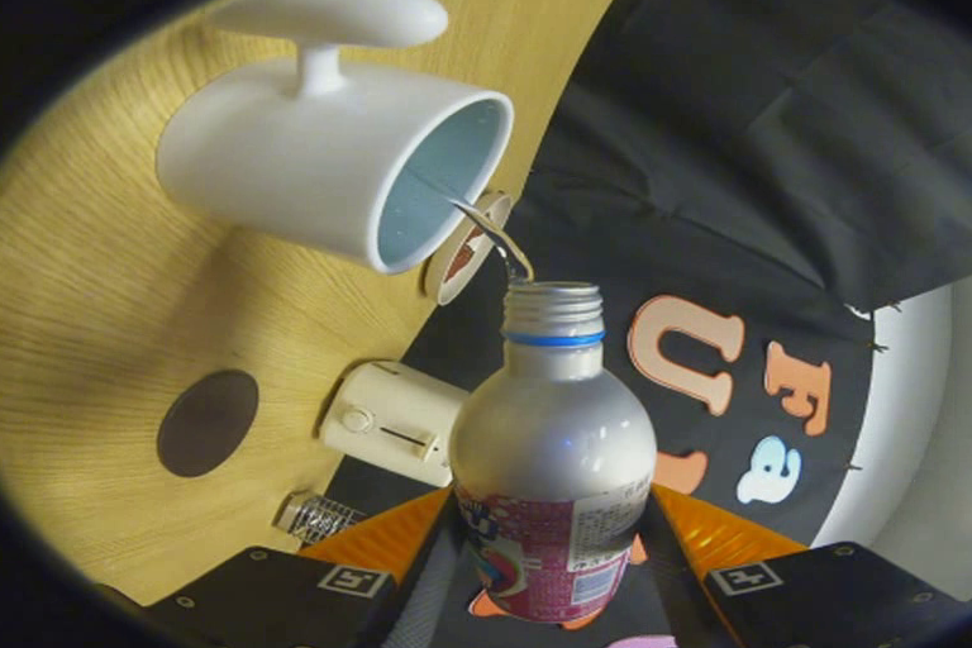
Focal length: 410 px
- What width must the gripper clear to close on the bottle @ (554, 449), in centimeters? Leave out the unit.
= 5.8
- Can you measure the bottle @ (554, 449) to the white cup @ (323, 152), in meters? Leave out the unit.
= 0.097
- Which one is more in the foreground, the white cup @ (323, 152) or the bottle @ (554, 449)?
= white cup
